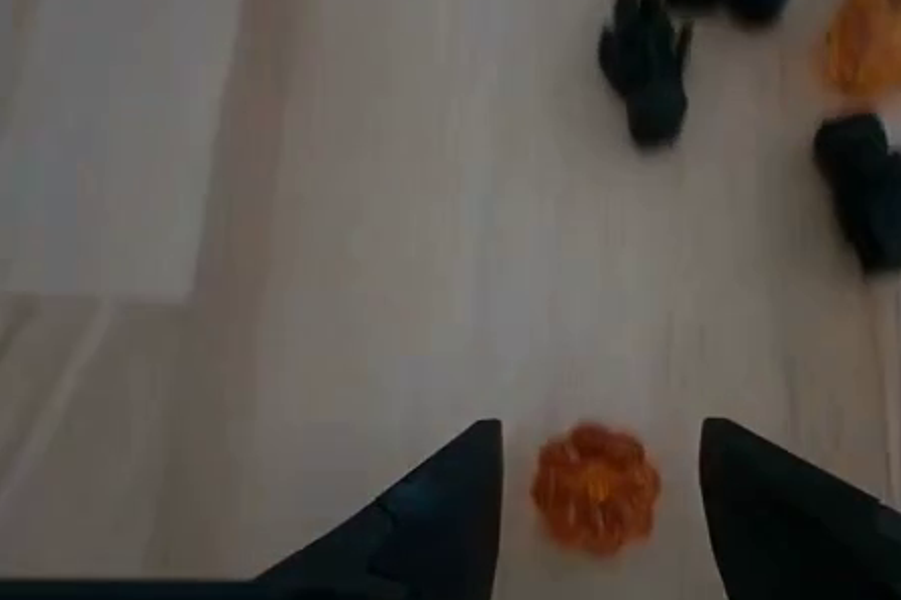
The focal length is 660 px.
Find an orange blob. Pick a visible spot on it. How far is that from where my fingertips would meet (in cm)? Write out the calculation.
Where the fingertips would meet: at (596, 448), depth ≈ 10.9 cm
Orange blob: at (598, 479), depth ≈ 11.6 cm
Ahead = object depth - fingertip depth = 11.6 - 10.9 = 0.7 cm
Right of the fingertips ≈ 0.1 cm
Down from the fingertips ≈ 0.7 cm
Straight-line distance = √(ahead² + right² + down²) = √(0.7² + 0.1² + 0.7²) = 1.0 cm
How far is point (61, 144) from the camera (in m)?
0.139
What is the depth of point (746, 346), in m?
0.131
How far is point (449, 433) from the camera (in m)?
0.127
